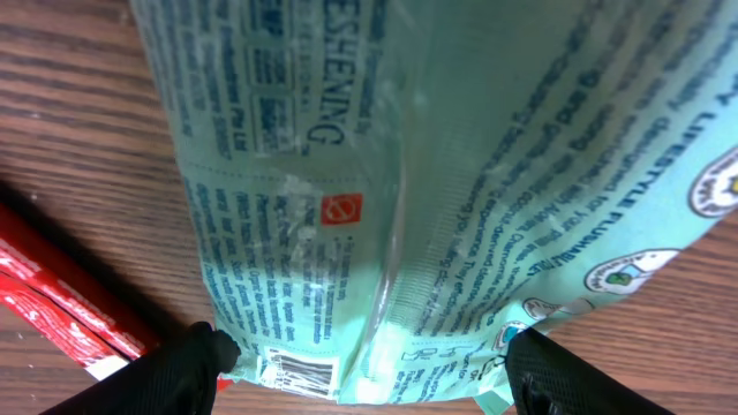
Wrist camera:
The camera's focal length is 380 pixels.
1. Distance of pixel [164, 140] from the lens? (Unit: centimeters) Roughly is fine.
~7 cm
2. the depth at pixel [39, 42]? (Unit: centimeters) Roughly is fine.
~6 cm
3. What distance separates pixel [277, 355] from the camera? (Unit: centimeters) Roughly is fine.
~9 cm
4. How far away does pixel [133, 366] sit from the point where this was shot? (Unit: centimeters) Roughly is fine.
~7 cm
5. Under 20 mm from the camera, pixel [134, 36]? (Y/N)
N
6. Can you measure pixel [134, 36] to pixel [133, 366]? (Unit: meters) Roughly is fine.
~0.06 m
